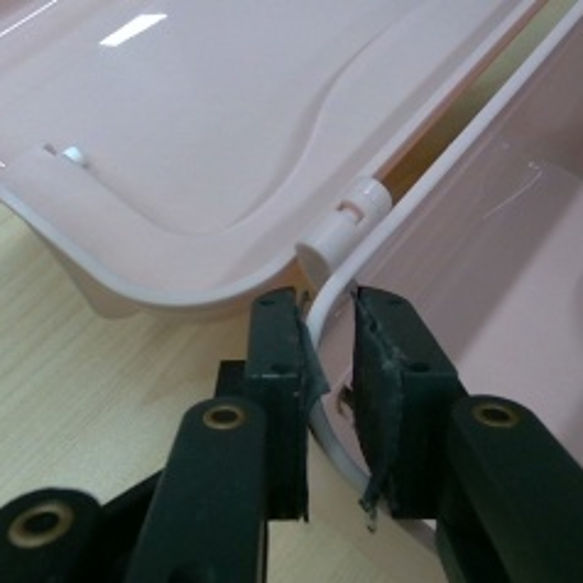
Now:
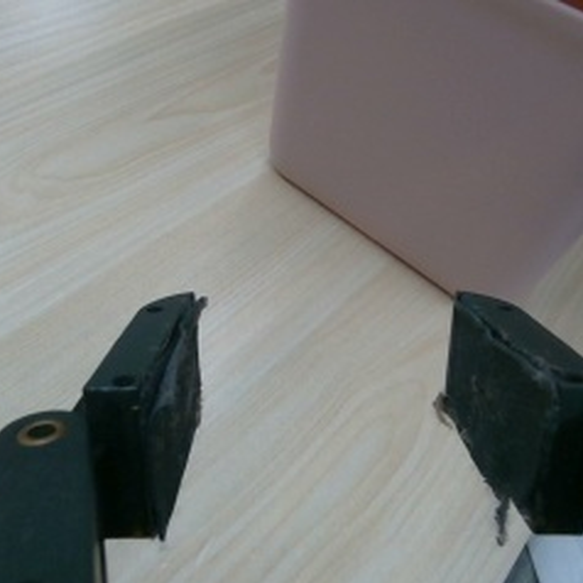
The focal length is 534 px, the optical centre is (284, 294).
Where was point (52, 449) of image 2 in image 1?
on the gripper
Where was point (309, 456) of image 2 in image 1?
out of view
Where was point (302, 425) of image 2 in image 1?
out of view
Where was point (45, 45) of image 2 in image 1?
out of view
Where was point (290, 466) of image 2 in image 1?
out of view
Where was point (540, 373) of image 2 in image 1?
on the gripper
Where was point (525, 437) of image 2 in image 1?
on the gripper
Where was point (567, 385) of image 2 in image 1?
on the gripper
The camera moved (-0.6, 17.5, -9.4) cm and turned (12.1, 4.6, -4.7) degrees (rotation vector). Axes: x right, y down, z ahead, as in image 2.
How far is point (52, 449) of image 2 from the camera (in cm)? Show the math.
Same point in image 1: it moves with the camera, so can't triangulate
Estimated depth ≈ 6.5 cm
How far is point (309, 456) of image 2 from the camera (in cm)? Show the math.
Same point in image 1: out of view, so can't triangulate
Estimated depth ≈ 19.4 cm
